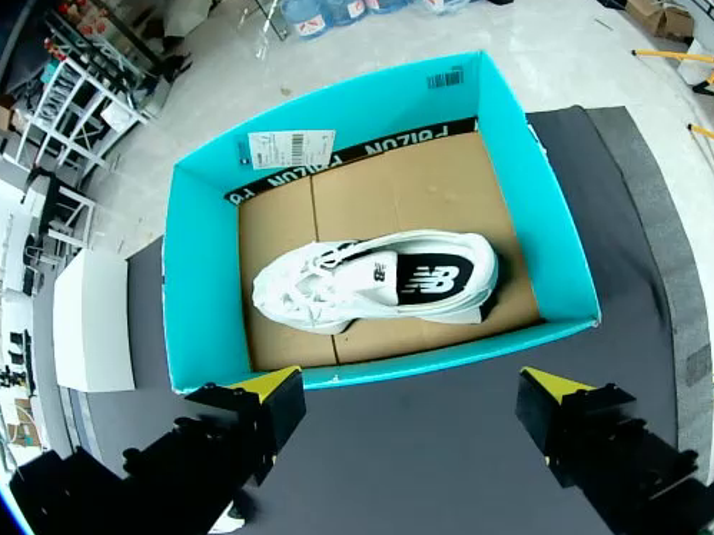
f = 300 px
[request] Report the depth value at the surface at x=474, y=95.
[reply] approximately 29 cm
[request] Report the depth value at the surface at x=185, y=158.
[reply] approximately 33 cm
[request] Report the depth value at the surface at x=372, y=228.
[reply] approximately 39 cm
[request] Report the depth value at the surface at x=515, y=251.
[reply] approximately 32 cm
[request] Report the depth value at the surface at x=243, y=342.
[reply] approximately 41 cm
